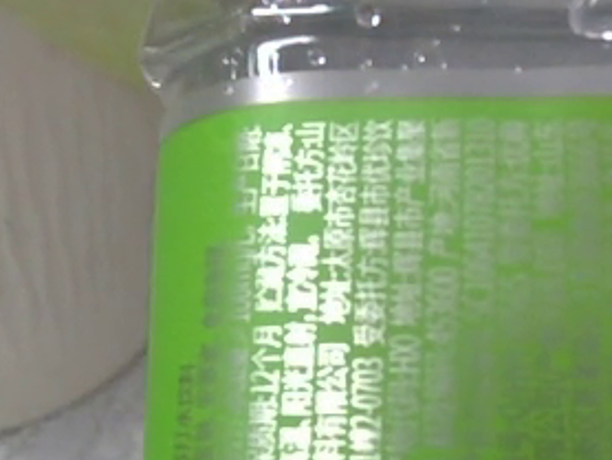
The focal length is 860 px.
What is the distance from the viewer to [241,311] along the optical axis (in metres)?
0.063

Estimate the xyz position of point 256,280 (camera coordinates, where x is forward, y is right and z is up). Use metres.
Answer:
(0.063, -0.003, -0.004)

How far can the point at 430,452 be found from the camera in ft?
0.185

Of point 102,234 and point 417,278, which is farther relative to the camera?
point 102,234

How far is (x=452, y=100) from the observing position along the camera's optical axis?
6.2cm

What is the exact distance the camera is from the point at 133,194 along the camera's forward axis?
1.413ft

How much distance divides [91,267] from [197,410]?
379 mm

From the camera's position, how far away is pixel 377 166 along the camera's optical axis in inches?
2.45

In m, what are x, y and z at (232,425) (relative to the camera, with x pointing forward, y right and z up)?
(0.062, -0.005, -0.014)

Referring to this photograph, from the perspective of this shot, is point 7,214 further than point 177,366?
Yes

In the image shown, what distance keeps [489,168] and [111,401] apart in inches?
16.82

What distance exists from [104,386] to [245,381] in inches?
16.81

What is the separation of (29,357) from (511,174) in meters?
0.393

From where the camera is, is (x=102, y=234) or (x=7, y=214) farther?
(x=102, y=234)

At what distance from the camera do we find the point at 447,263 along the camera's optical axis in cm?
5.9

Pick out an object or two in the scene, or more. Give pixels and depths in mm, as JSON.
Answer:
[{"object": "green label", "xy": [483, 296], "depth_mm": 58}]

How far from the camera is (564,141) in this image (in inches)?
2.35

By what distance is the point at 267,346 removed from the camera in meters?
0.061
